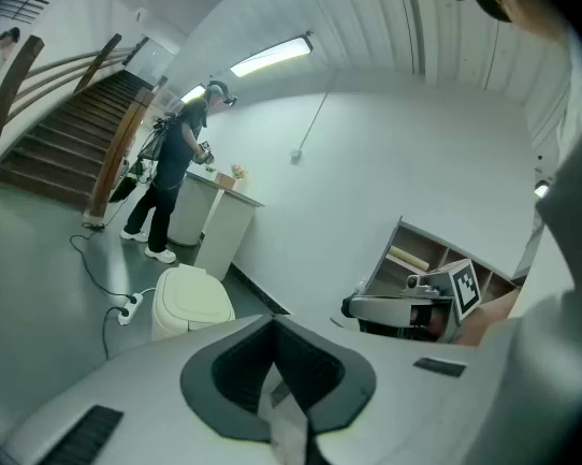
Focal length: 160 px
Which is closer to where the photo was taken from, pixel (x=256, y=187) or pixel (x=161, y=231)? Format: JSON -> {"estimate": "pixel (x=161, y=231)"}
From pixel (x=243, y=203), how far is pixel (x=339, y=172), in cm? Format: JSON -> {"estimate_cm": 81.7}
Identify the one closer to the camera: pixel (x=339, y=172) or pixel (x=359, y=252). Format: JSON -> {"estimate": "pixel (x=359, y=252)"}
Say the depth of pixel (x=243, y=203). Report lengths in cm. Format: JSON -> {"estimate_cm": 118.0}
